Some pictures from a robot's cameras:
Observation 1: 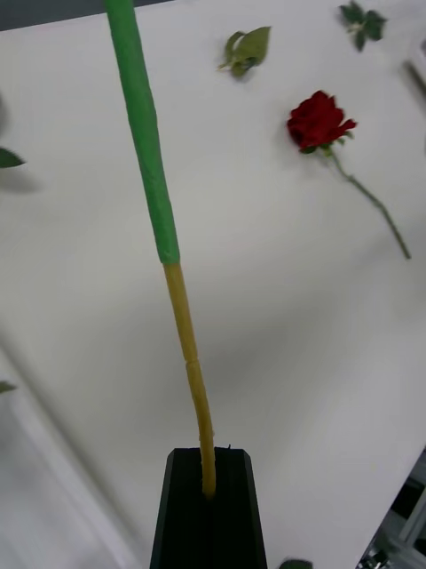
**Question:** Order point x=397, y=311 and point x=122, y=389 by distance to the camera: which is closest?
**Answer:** Point x=122, y=389

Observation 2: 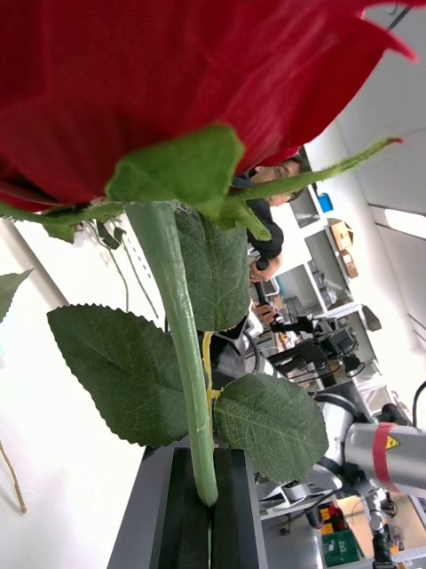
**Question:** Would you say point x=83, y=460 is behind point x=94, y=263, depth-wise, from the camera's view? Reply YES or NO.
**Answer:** NO

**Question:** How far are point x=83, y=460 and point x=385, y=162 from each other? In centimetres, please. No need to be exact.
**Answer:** 479 centimeters

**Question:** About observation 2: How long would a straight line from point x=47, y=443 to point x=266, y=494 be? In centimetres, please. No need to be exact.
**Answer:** 206 centimeters

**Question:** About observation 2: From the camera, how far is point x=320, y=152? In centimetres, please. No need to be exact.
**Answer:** 478 centimeters

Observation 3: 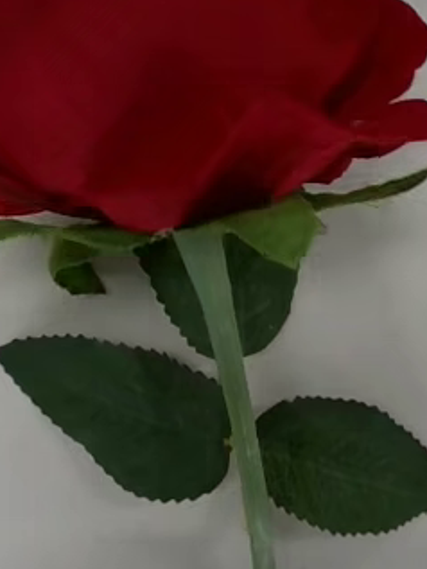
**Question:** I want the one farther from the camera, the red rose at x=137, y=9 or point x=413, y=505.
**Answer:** Point x=413, y=505

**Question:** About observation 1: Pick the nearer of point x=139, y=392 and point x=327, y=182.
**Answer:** Point x=139, y=392

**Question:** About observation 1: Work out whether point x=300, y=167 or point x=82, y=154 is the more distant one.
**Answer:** Point x=300, y=167

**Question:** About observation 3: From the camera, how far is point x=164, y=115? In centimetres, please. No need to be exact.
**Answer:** 9 centimeters

